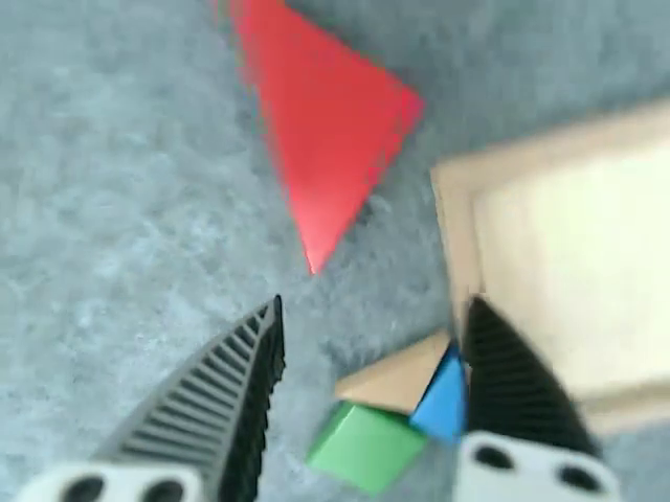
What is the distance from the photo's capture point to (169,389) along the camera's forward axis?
9.2cm

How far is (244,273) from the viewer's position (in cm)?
17.6

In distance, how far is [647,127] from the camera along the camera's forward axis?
15.2cm

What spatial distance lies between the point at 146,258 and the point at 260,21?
3.56 inches

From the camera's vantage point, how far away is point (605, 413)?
19.2 centimetres

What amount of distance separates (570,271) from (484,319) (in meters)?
0.086

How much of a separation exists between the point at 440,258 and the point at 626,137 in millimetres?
71

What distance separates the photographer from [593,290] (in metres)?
0.181

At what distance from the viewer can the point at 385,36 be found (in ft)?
0.478

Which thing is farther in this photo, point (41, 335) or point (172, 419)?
point (41, 335)

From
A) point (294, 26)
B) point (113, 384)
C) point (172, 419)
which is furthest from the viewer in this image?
point (113, 384)

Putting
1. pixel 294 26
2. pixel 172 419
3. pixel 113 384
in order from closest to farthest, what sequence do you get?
pixel 172 419, pixel 294 26, pixel 113 384

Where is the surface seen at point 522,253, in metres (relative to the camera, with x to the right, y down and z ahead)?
(0.073, 0.002, 0.176)

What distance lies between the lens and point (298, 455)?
213 millimetres

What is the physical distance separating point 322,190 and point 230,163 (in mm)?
33

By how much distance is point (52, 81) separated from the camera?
5.84 inches

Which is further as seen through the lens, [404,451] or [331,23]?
[404,451]

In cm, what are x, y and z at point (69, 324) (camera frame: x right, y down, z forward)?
(-9.7, 2.9, 18.2)

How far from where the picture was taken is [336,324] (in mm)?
184

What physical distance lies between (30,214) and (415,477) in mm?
189

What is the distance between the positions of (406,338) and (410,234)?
0.141 ft

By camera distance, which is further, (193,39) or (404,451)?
(404,451)

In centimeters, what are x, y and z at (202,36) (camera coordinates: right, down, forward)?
(-3.7, -6.4, 14.4)
